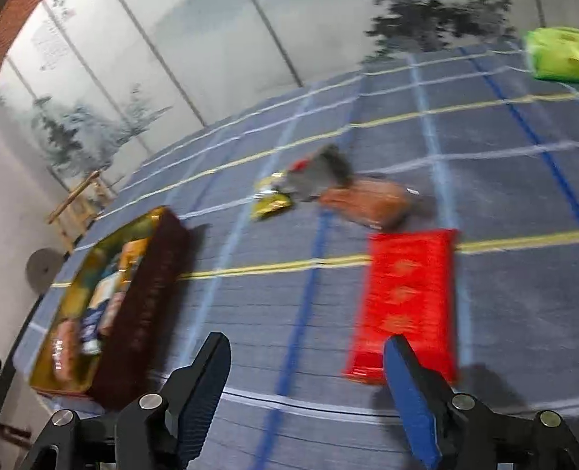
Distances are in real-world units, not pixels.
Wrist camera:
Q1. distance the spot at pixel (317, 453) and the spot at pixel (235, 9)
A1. roughly 129.3 cm

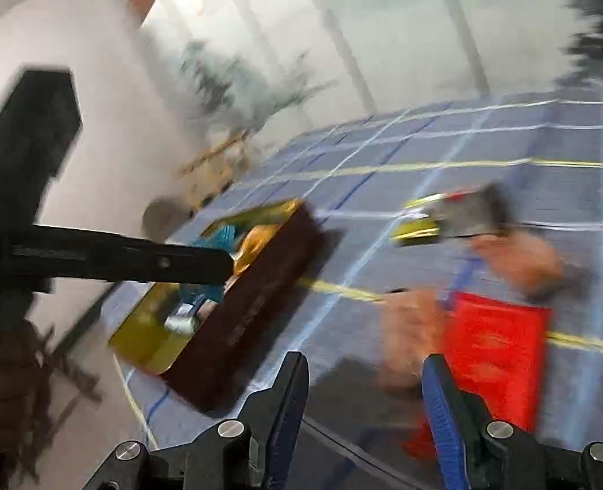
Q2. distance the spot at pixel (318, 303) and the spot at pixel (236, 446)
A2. roughly 23.7 cm

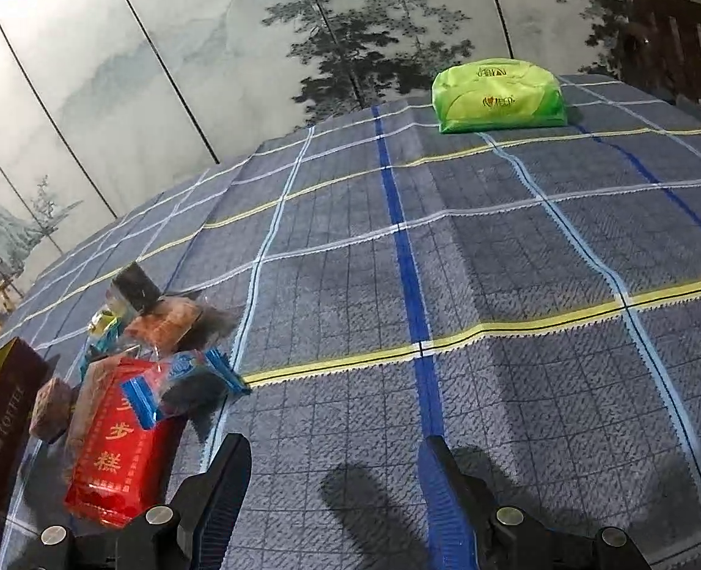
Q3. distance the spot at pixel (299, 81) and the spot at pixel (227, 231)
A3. roughly 82.9 cm

